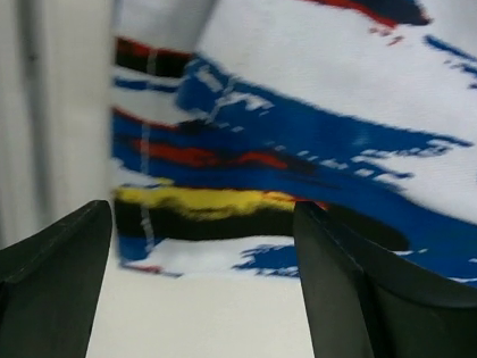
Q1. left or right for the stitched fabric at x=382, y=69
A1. right

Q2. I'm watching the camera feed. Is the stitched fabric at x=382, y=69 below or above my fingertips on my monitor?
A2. above

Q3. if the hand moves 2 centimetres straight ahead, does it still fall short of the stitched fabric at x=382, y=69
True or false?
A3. true

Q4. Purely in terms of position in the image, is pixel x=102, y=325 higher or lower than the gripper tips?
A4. lower

